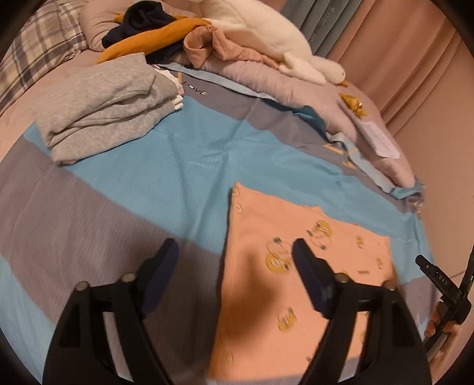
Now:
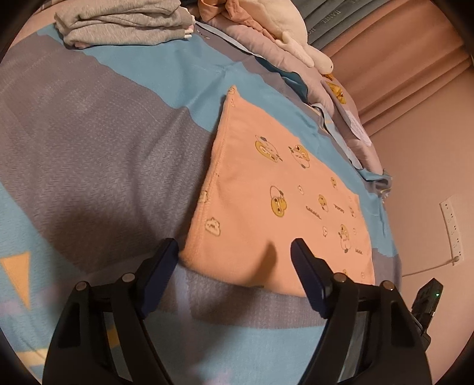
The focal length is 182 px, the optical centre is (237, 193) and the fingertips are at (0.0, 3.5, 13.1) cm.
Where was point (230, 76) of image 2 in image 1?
[234, 157]
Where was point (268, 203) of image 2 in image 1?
[276, 327]
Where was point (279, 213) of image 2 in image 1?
[288, 330]
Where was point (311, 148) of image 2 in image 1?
[334, 208]
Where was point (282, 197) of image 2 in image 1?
[291, 314]
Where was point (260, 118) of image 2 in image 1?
[272, 211]
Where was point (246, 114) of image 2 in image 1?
[254, 217]
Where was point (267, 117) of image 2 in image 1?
[279, 203]
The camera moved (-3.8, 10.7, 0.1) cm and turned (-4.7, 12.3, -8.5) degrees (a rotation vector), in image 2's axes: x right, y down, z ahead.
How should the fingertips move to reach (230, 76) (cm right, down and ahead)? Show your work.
Match in image 1: (234, 157)
Lens distortion: too large to triangulate
Depth: about 24.6 cm
Right of the camera: about -1.2 cm
Down from the camera: about -18.6 cm
From the fingertips = (right, down, depth) - fingertips = (-1.2, -18.6, 24.6) - (0.0, 3.5, 13.1) = (-1.2, -22.1, 11.5) cm
Between the fingers? no
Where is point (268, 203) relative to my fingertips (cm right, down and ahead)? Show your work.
Match in image 1: (276, 327)
Lens distortion: too large to triangulate
Depth: about 15.3 cm
Right of the camera = (x - centre x) * depth / focal length = (268 - 237) * 15.3 / 182 = 2.6 cm
Down from the camera = (y - centre y) * depth / focal length = (203 - 193) * 15.3 / 182 = 0.8 cm
From the fingertips = (right, down, depth) - fingertips = (2.6, 0.8, 15.3) - (0.0, 3.5, 13.1) = (2.6, -2.7, 2.2) cm
Between the fingers? no
